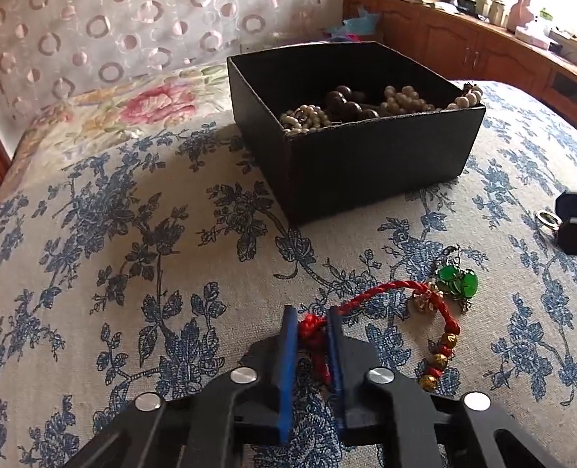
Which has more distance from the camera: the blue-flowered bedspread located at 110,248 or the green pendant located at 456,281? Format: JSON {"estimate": "blue-flowered bedspread"}
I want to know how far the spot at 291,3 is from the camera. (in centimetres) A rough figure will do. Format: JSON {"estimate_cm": 160}
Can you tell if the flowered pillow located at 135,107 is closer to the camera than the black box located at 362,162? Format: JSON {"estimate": false}
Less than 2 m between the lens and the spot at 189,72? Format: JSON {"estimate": true}
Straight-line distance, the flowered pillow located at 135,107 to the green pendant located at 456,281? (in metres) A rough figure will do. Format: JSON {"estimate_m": 1.10}
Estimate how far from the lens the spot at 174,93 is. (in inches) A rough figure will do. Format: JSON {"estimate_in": 38}
